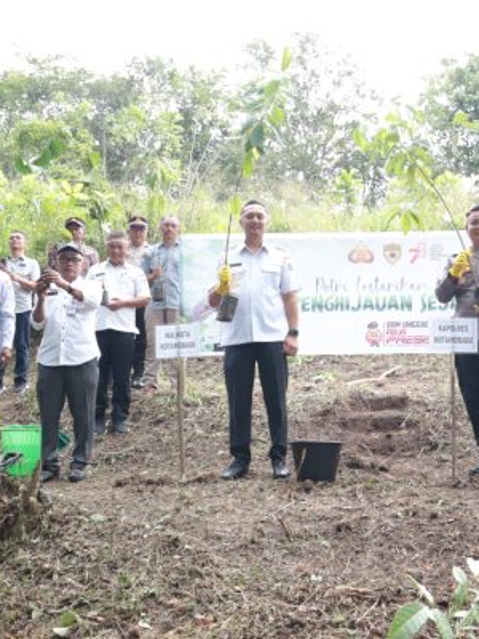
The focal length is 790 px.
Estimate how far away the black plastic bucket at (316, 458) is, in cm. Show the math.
Endpoints: (292, 459), (340, 459)
True size: about 27.3 cm
Apparent size = 340 - 292 = 48 px
Distance from the camera = focal length * true size / apparent size = 790 * 27.3 / 48 = 449.3 cm
